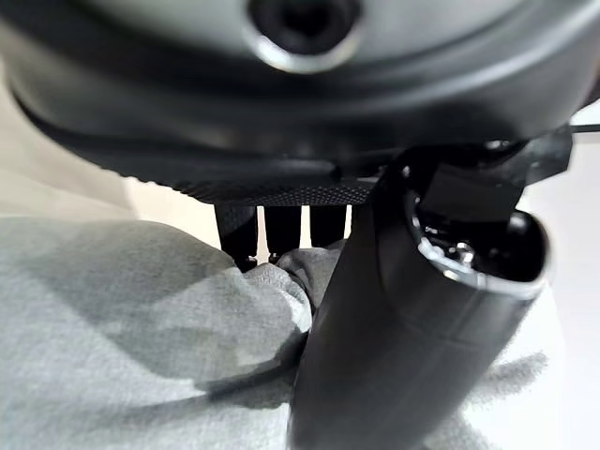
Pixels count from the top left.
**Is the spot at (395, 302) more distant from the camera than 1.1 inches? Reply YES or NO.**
YES

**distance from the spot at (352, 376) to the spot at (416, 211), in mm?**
approx 49 millimeters

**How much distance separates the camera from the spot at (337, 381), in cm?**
The camera is 8 centimeters from the spot at (337, 381).

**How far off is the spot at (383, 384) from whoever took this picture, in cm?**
It's about 8 centimeters away.

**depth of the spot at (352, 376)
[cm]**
Somewhere near 8 centimeters.

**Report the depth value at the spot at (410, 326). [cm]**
It's roughly 7 centimeters from the lens.

